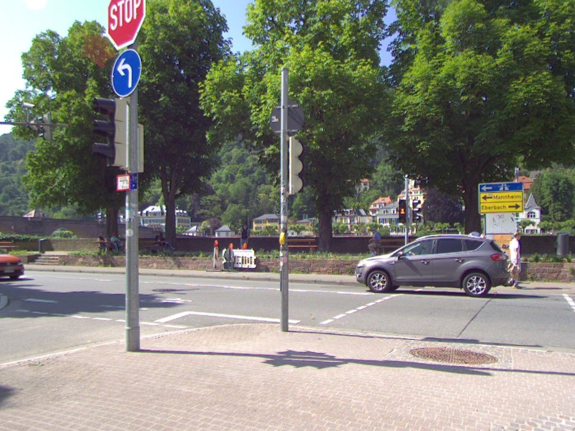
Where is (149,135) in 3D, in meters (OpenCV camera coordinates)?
(-8.10, -4.48, 27.73)

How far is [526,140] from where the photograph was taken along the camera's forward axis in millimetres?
21887

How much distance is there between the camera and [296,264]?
2209cm

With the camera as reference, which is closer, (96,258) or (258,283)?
(258,283)

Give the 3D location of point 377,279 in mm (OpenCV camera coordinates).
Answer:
(2677, 1855, 14520)

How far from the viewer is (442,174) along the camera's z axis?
23490 millimetres

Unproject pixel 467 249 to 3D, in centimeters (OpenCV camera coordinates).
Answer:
(500, 93, 1365)

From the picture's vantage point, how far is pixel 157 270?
21.8m

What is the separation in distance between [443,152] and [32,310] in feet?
72.8

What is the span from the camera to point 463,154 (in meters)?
24.9

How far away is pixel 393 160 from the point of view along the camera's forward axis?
24.9 meters

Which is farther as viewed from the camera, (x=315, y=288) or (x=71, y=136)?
(x=71, y=136)

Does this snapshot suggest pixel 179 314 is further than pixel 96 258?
No

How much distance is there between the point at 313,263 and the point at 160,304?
38.5 feet

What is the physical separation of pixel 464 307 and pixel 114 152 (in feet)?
25.5

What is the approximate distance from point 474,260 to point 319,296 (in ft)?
15.1

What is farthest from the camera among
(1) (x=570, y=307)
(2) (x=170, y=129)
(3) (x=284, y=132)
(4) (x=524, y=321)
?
(2) (x=170, y=129)

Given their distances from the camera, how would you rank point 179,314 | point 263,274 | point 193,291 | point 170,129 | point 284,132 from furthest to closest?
point 170,129 > point 263,274 > point 193,291 > point 179,314 > point 284,132

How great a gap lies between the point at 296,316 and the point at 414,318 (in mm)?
2215

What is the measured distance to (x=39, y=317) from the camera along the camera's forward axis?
9378 millimetres

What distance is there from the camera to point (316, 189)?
25.6 m

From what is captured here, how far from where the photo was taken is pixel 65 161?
3367cm

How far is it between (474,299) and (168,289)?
8.30 m
